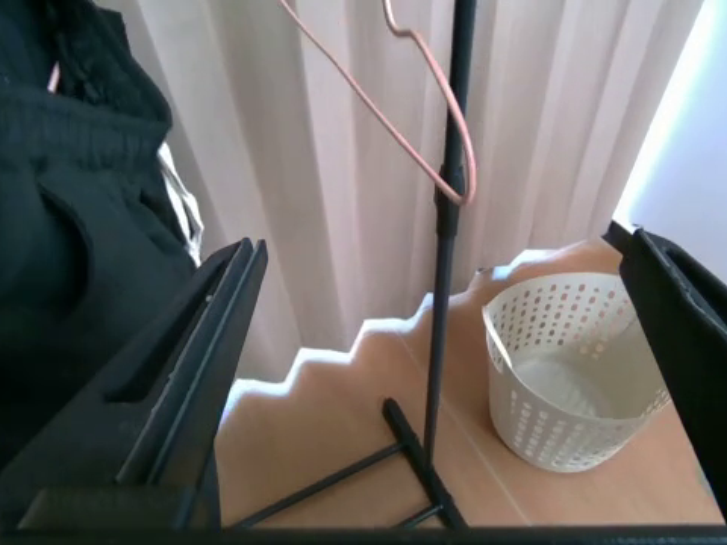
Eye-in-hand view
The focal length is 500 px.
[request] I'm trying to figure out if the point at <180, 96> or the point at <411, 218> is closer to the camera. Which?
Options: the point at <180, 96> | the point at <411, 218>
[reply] the point at <180, 96>
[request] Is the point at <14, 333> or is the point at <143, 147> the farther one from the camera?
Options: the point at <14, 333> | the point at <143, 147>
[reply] the point at <143, 147>
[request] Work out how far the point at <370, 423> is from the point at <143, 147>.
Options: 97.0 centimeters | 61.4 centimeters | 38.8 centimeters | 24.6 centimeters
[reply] 97.0 centimeters
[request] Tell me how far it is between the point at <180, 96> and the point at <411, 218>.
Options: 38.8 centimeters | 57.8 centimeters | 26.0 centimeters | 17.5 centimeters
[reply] 57.8 centimeters
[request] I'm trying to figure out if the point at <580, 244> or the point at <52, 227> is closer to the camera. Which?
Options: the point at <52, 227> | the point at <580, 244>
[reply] the point at <52, 227>
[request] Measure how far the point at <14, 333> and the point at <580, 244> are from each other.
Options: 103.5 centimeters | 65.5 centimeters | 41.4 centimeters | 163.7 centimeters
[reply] 163.7 centimeters
